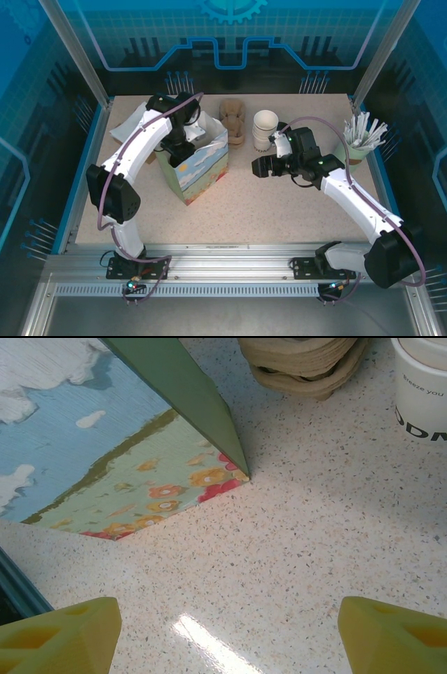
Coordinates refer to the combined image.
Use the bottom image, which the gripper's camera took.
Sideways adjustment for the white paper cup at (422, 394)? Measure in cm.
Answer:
Right 12.5 cm
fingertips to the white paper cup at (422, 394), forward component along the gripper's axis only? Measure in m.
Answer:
0.120 m
